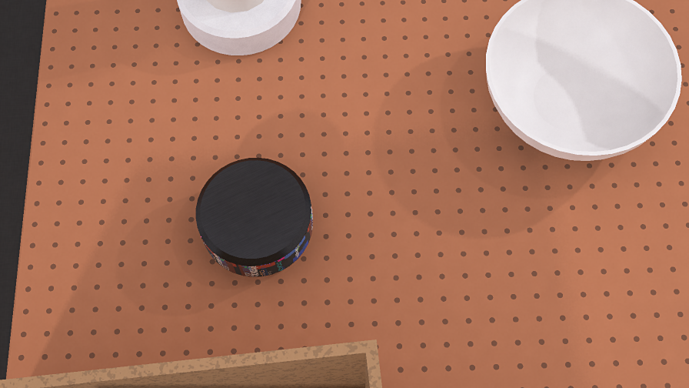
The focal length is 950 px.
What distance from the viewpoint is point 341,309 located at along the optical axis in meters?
0.701

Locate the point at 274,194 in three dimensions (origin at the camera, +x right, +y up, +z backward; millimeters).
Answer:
(-51, 0, -698)

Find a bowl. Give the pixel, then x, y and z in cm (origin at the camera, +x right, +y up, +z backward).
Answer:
(583, 75), at (19.2, 9.5, -76.5)

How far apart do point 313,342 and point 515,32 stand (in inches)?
11.37

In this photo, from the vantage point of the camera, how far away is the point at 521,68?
30.02 inches

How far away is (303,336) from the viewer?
69.3 centimetres

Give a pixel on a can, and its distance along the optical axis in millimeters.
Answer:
[254,216], 691 millimeters

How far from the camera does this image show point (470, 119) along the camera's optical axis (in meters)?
0.757

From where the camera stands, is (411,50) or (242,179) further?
(411,50)

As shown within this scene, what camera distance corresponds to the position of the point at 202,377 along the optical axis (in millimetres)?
583

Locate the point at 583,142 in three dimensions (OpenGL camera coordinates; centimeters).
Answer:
(18.6, 4.0, -74.1)

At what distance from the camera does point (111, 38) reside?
0.791m

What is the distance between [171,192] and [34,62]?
0.931m

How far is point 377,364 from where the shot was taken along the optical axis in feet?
1.851

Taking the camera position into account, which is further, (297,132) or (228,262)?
(297,132)

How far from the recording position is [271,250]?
682 mm

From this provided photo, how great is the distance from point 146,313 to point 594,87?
1.285ft

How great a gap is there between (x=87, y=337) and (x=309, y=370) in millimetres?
193
